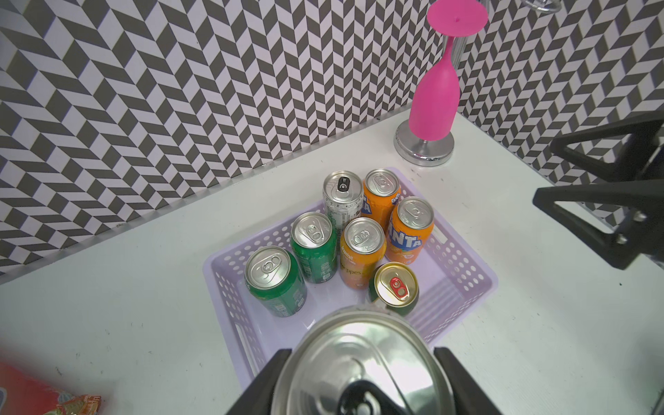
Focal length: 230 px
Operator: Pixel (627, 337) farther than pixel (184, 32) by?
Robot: 53 mm.
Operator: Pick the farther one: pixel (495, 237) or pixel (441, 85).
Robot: Pixel (495, 237).
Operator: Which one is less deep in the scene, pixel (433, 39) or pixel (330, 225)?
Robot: Pixel (330, 225).
